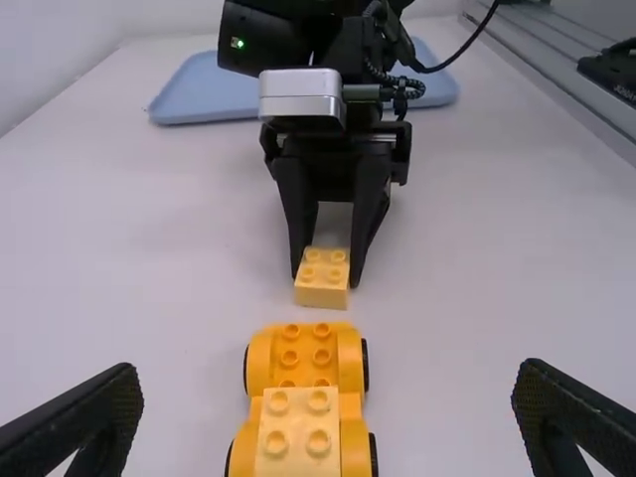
How far should the end effector advance along its axis to be level with the yellow studded block at (321, 287) (inches)?
Answer: 5.0
Gripper pointing at the yellow studded block at (321, 287) with under 1.2 inches of offset from its axis? Write 1 for yes and 0 for no.
Answer: 0
